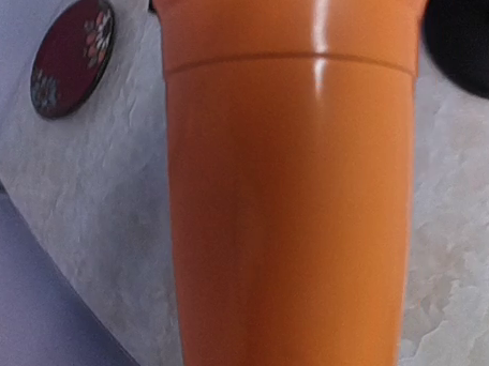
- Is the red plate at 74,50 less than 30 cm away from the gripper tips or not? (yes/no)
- no
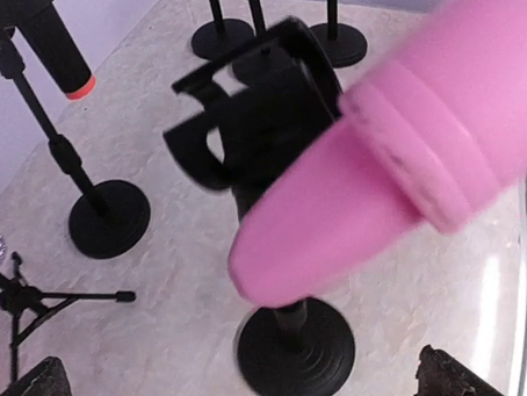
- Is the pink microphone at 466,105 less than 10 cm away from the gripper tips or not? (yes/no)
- yes
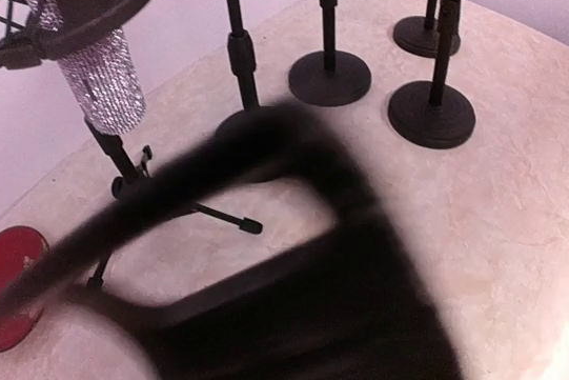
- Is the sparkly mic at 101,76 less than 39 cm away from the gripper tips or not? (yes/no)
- yes
